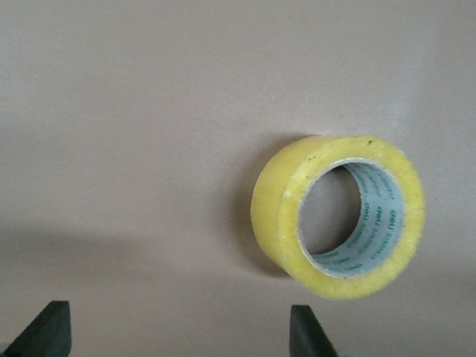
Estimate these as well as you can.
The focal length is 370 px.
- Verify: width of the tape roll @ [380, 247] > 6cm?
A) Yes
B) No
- A) Yes
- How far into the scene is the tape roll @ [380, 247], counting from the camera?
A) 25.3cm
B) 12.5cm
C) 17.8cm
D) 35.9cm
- A) 25.3cm
